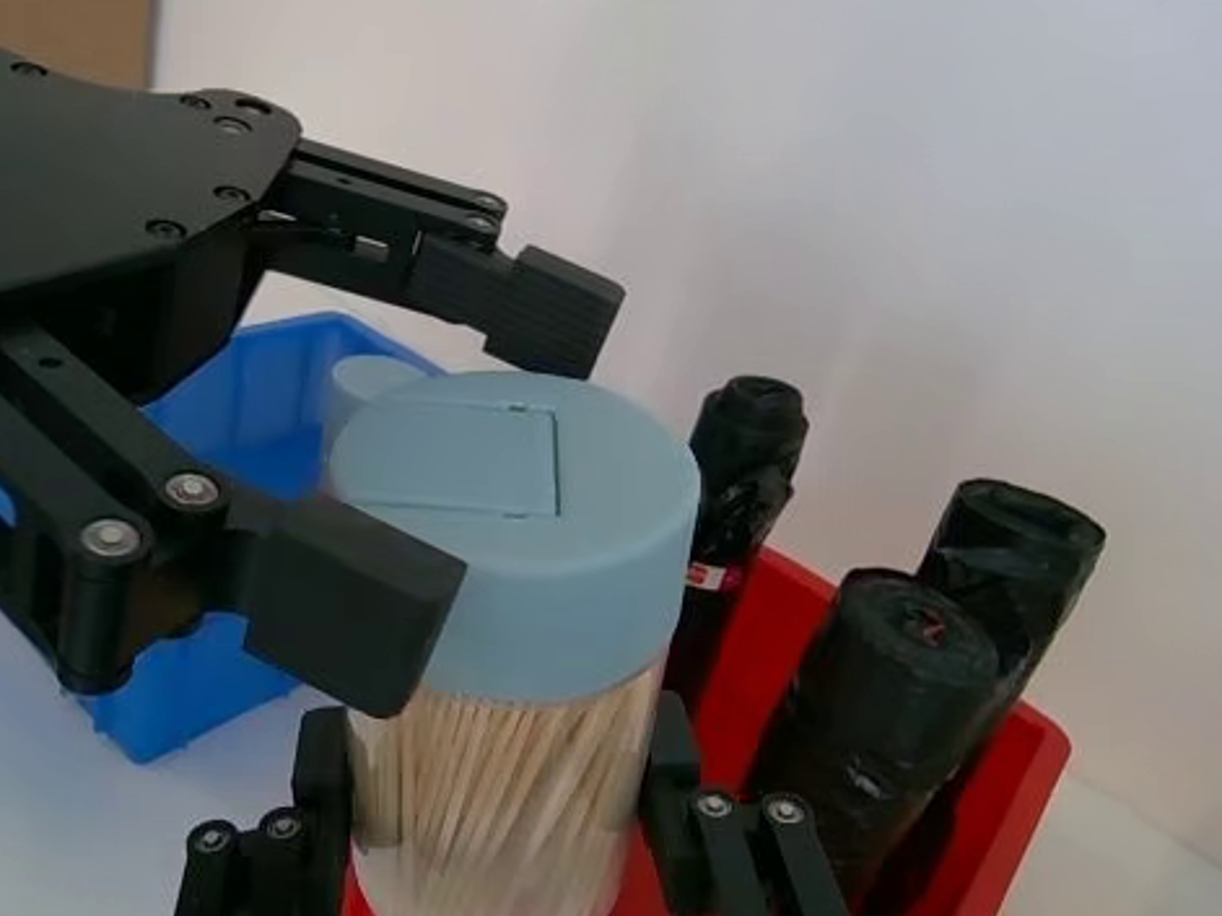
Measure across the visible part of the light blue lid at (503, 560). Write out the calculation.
True size ≈ 4.4 cm
Endpoints: (486, 697), (526, 375)
Size in pixels = √((526 − 486)² + (697 − 375)²) = 324 px
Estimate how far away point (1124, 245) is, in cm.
41.6
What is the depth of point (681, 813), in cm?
14.1
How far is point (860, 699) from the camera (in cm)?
24.8
